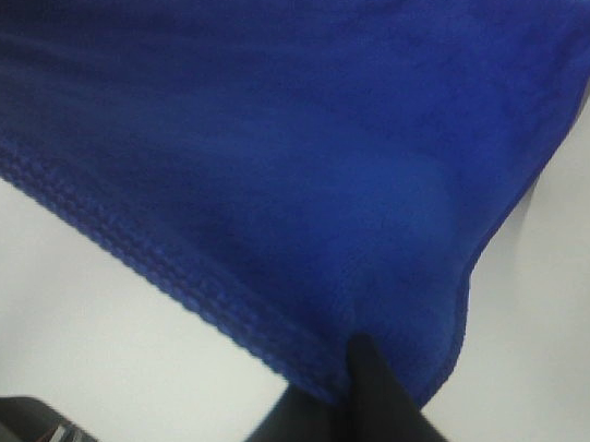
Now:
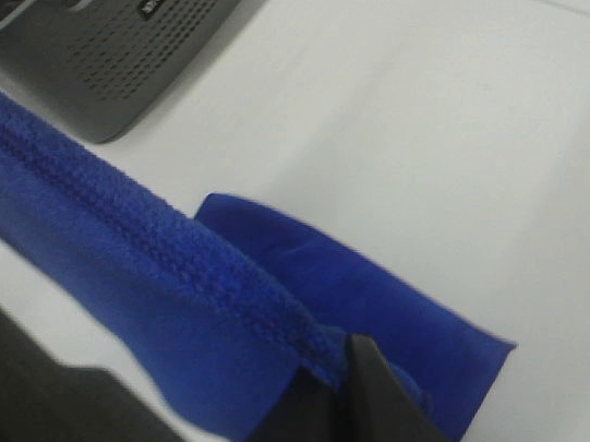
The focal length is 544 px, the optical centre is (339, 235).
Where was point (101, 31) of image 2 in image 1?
out of view
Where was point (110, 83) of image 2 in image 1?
out of view
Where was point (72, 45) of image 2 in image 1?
out of view
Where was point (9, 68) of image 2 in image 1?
out of view
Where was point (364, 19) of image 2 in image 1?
out of view
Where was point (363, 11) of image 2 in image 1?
out of view
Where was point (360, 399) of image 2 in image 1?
on the gripper
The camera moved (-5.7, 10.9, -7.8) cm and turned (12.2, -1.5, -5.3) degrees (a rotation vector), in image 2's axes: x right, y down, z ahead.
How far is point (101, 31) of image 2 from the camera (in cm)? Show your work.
In image 1: out of view, so can't triangulate
Depth by eye ≈ 54.1 cm
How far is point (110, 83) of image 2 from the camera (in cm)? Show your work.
In image 1: out of view, so can't triangulate
Depth by eye ≈ 57.9 cm
